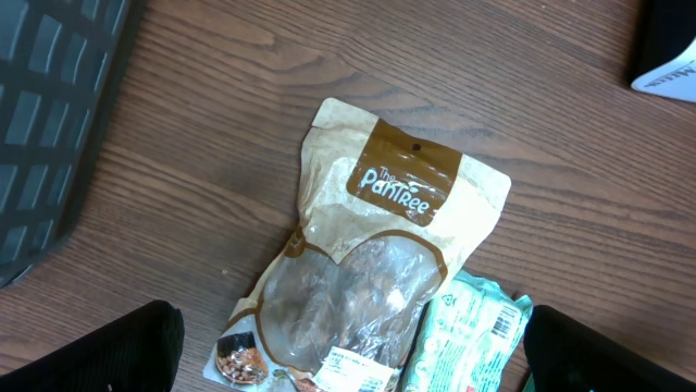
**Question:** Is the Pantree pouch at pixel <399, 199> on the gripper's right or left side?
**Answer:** right

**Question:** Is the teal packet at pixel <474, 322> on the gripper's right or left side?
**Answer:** right

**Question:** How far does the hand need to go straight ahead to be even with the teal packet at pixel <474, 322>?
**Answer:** 130 mm

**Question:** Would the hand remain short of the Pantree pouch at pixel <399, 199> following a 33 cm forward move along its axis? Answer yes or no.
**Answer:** no

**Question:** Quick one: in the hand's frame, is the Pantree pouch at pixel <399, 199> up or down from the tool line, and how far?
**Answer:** 40 mm down

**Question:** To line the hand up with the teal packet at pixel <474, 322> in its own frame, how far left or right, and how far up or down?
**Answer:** 97 mm right, 133 mm down

